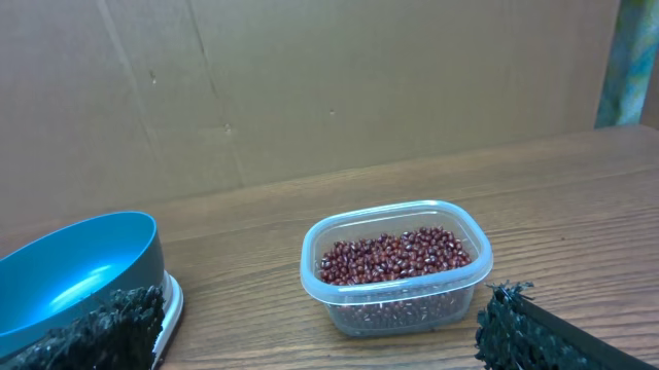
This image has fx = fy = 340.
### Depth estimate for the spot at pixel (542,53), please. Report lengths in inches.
22.2 inches

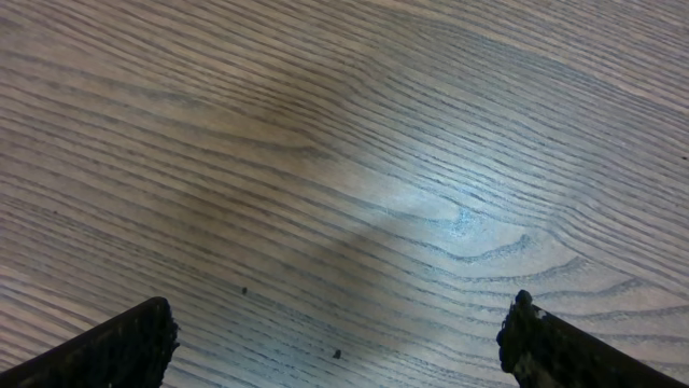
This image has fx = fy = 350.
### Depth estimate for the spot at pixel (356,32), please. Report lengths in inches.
7.2 inches

